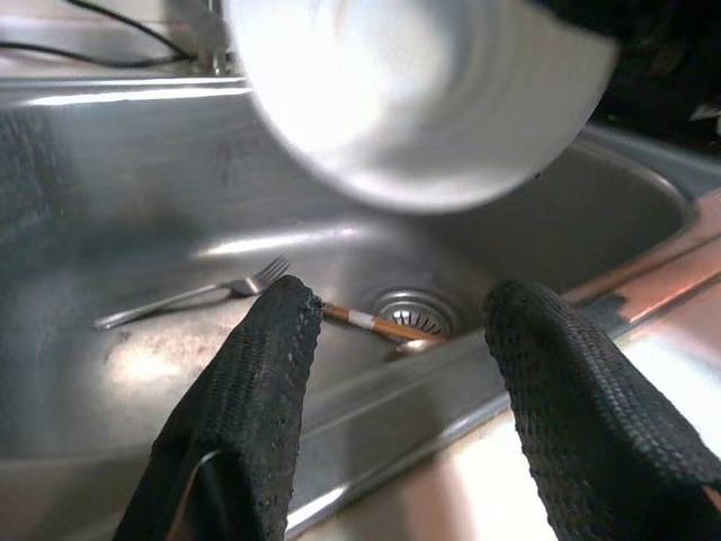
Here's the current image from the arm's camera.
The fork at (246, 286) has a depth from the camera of 46.8 cm.
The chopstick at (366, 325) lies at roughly 45.3 cm from the camera.
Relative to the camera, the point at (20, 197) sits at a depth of 34.6 cm.
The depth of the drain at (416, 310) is 48.8 cm.
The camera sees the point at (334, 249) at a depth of 53.4 cm.
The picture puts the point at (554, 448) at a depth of 7.1 cm.
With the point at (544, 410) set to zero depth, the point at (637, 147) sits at 34.3 cm.
